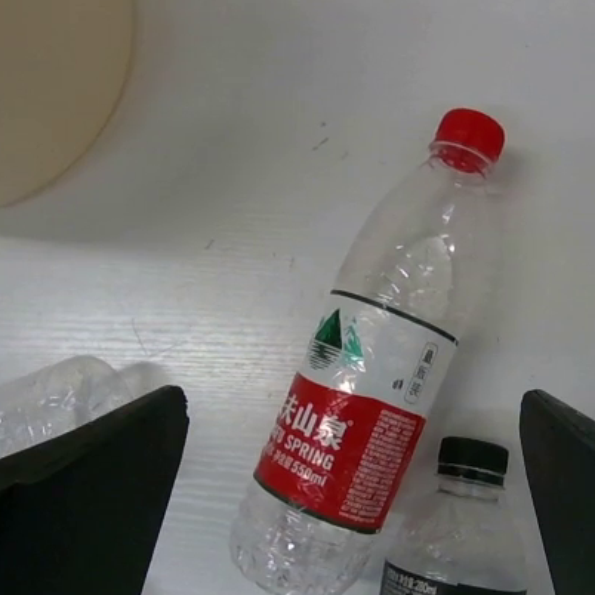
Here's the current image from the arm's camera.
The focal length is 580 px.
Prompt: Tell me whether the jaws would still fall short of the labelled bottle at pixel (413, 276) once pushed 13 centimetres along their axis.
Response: No.

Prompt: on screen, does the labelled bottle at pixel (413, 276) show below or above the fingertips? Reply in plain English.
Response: In the picture, the labelled bottle at pixel (413, 276) is above the fingertips.

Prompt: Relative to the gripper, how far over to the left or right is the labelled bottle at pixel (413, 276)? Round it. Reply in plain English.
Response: About 2 centimetres to the right, I think.

